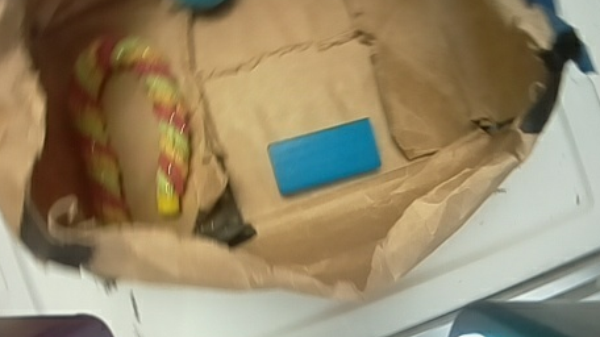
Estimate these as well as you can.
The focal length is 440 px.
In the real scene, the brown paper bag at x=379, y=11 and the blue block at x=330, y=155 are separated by 4 in, point to point.
